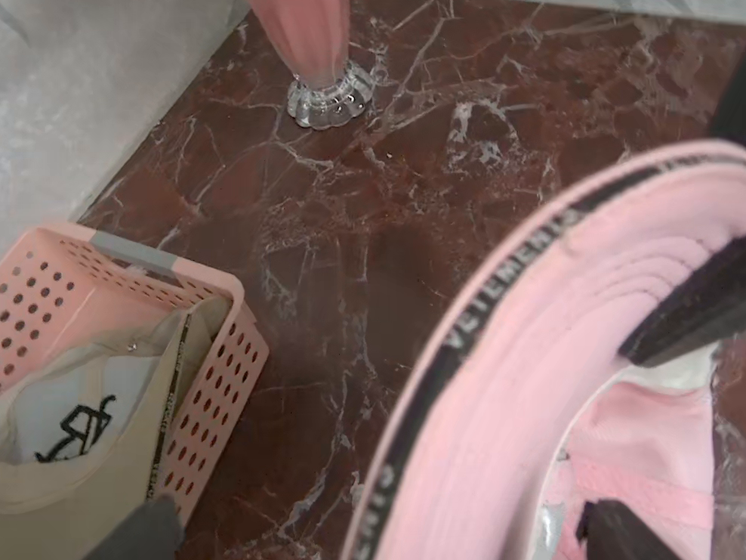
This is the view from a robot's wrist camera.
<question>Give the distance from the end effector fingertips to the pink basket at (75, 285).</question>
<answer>roughly 437 mm</answer>
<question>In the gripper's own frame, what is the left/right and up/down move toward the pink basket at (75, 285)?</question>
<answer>263 mm left / 145 mm down</answer>
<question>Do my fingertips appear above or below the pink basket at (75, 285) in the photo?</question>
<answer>below</answer>
